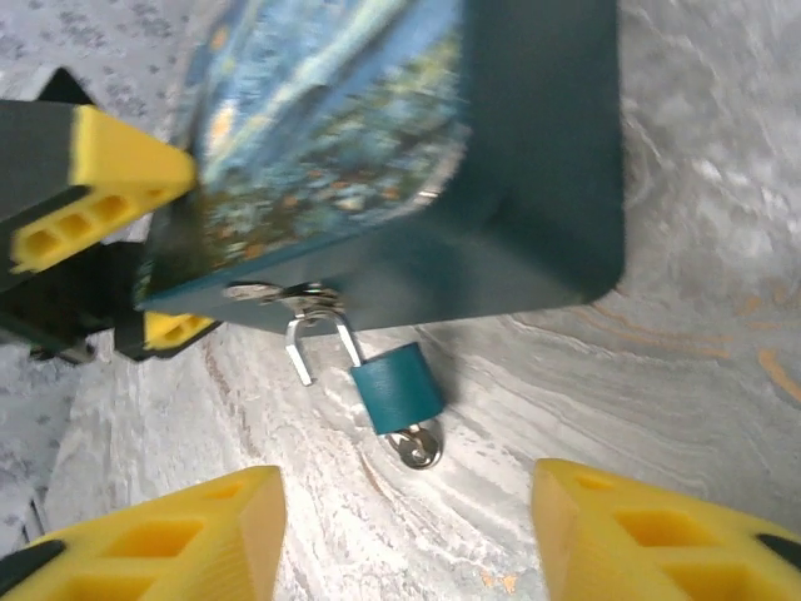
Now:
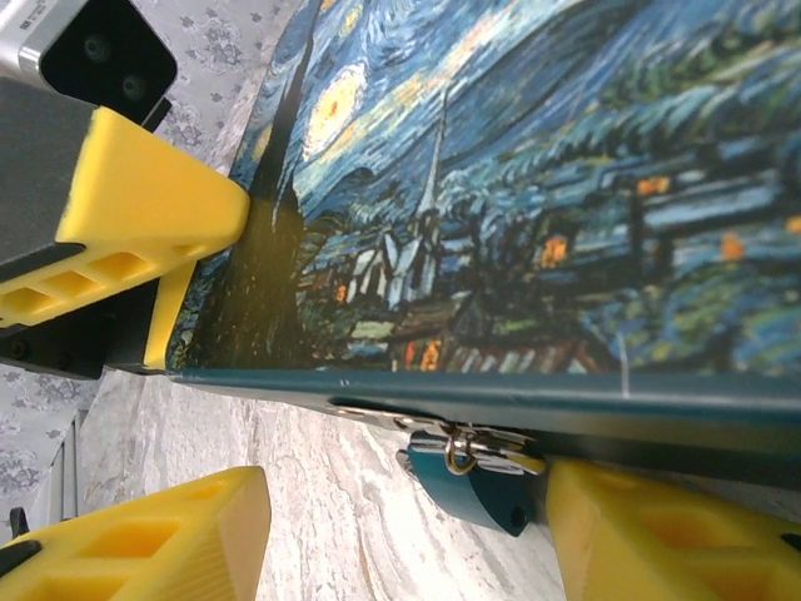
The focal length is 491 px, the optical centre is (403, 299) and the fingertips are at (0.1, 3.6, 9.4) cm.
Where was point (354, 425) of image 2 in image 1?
[335, 375]
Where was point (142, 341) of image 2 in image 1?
[137, 317]
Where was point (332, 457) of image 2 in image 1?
[322, 409]
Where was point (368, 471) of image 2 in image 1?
[357, 405]
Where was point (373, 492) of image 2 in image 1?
[365, 419]
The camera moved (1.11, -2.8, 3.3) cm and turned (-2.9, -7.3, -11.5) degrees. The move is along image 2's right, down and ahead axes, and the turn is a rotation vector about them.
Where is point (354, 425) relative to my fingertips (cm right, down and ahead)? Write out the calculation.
Match in image 1: (335, 375)
Lens distortion: small
With the camera's turn undone = (335, 375) rotated by (2.9, 7.3, 11.5) degrees = (387, 341)
Disparity in y = 341 - 425 = -84 px
Pixels from centre = 341 - 299 = 42 px
Depth = (focal length · move down - pixels from centre · move ahead) / disparity = (491 · (-2.8) - 42 · 3.3) / (-84) = (-1374.8 - 138.6) / (-84) = -1513.4 / (-84) = 18.0 cm
Right of the camera = (x - centre x) · depth / focal length = (354 - 403) · 18.0 / 491 = -1.8 cm
Down from the camera = (y - centre y) · depth / focal length = (425 - 299) · 18.0 / 491 = 4.6 cm
Offset = (right, down, depth) - fingertips = (-1.8, 4.6, 18.0) - (0.1, 3.6, 9.4) = (-1.9, 1.0, 8.6) cm
Is that point where the fingertips would close? no
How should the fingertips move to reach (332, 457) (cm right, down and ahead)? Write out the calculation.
Match in image 1: (322, 409)
Lens distortion: small
With the camera's turn undone = (322, 409) rotated by (2.9, 7.3, 11.5) degrees = (368, 370)
Disparity in y = 370 - 457 = -87 px
Pixels from centre = 370 - 299 = 71 px
Depth = (focal length · move down - pixels from centre · move ahead) / disparity = (491 · (-2.8) - 71 · 3.3) / (-87) = (-1374.8 - 234.3) / (-87) = -1609.1 / (-87) = 18.5 cm
Right of the camera = (x - centre x) · depth / focal length = (332 - 403) · 18.5 / 491 = -2.7 cm
Down from the camera = (y - centre y) · depth / focal length = (457 - 299) · 18.5 / 491 = 6.0 cm
Offset = (right, down, depth) - fingertips = (-2.7, 6.0, 18.5) - (0.1, 3.6, 9.4) = (-2.8, 2.4, 9.1) cm
Is that point where the fingertips would close? no
